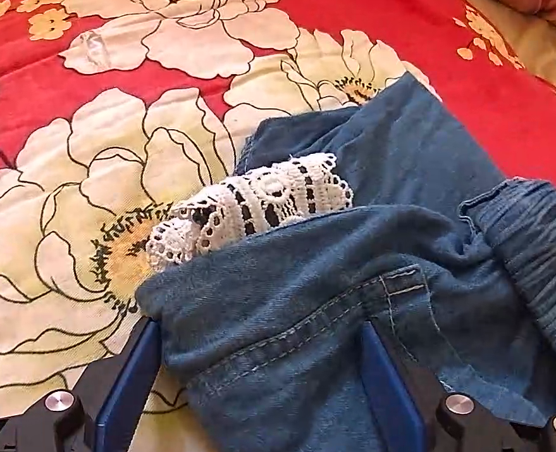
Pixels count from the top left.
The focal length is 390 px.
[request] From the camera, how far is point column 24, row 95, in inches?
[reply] Roughly 6.4 inches
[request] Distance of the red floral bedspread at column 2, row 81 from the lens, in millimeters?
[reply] Roughly 163 millimeters
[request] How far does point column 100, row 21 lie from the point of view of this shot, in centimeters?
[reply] Roughly 20.2 centimeters
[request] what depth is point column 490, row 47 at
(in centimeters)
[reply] Roughly 31.8 centimeters
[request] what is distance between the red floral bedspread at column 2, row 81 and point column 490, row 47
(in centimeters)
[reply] Roughly 40.5 centimeters
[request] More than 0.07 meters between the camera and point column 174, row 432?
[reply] Yes
